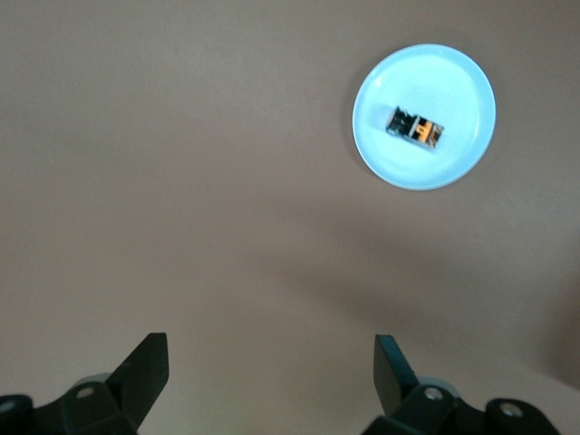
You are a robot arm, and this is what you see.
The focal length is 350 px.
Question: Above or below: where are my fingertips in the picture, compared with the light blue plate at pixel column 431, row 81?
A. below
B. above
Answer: A

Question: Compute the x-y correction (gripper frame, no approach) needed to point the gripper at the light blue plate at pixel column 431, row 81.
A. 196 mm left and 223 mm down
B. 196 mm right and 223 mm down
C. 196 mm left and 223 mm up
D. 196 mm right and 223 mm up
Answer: D

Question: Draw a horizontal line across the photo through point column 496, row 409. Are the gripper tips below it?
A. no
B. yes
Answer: A

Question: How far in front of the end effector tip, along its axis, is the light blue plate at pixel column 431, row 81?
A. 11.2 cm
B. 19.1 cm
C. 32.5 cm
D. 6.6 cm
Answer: C

